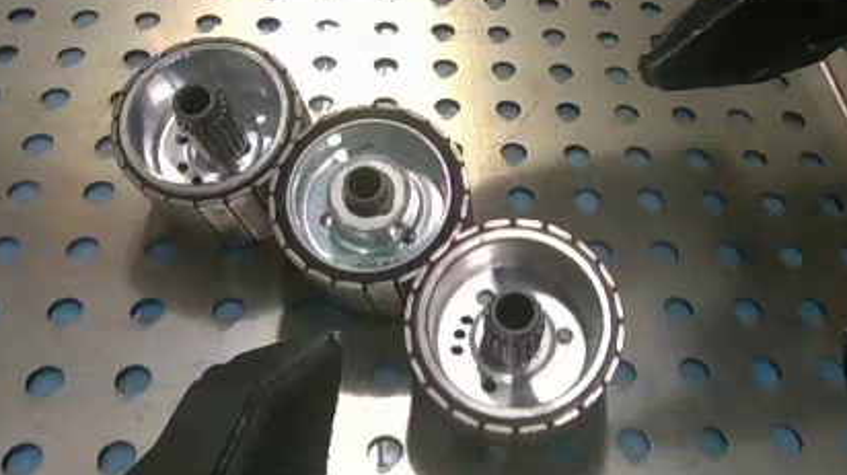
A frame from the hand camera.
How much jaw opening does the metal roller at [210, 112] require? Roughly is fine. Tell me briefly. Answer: Just about 36 mm.
